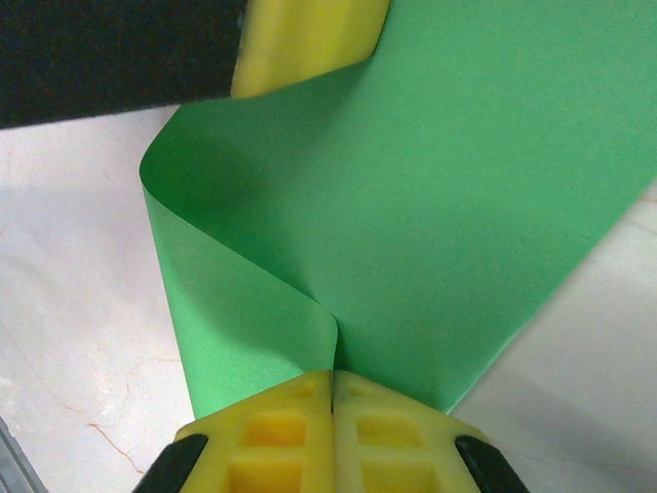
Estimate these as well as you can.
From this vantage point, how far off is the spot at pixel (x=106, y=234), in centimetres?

14.8 centimetres

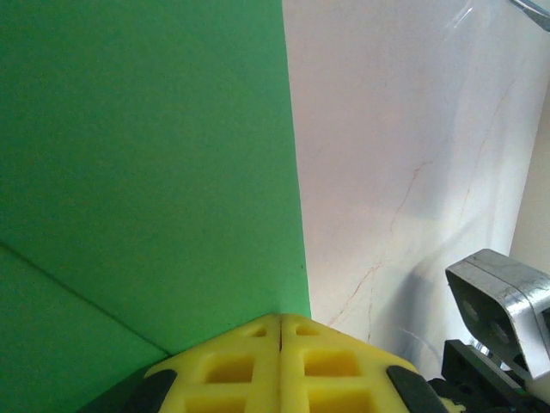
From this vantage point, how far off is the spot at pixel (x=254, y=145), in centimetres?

7.6 centimetres

